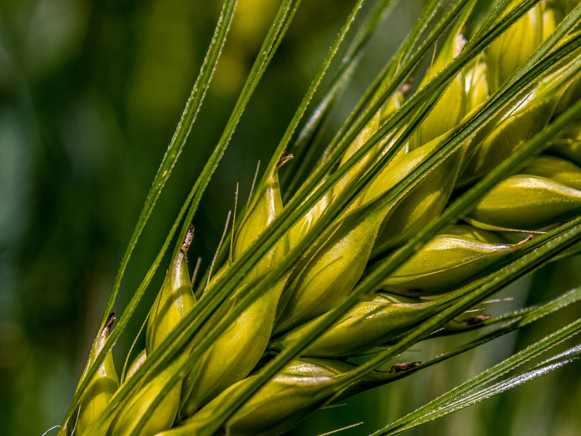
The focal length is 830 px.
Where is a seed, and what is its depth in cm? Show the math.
Location: (246, 323)
Edge pixels: (194, 411), (275, 169)
Span in pixels = sqrt((275 - 194)**2 + (411 - 169)**2) = 255 px
Physical span ~ 1.1 cm
Distance = focal length * physical span / span in pixels = 830 * 1.1 / 255 = 3.6 cm
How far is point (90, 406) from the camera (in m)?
0.036
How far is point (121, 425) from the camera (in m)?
0.035
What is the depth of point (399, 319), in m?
0.037
